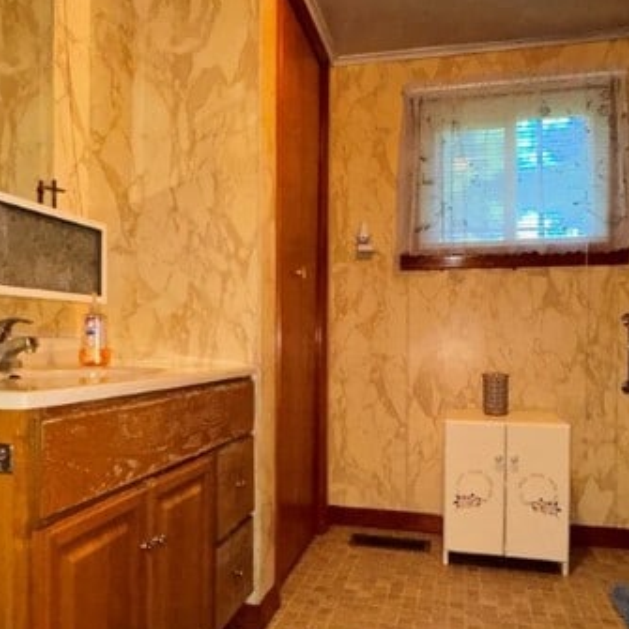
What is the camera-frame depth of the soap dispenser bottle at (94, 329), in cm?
180.8
